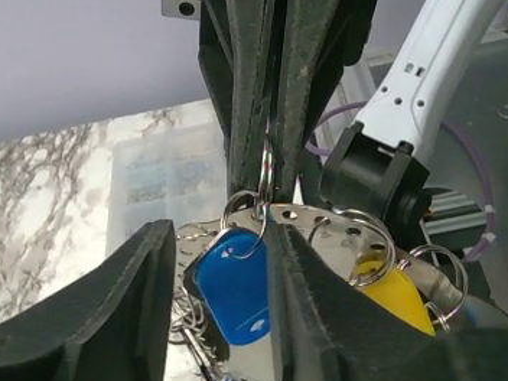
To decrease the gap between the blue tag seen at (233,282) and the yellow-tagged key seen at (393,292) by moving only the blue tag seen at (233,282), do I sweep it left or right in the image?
right

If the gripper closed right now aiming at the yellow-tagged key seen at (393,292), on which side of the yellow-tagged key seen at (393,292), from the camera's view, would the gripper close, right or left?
left

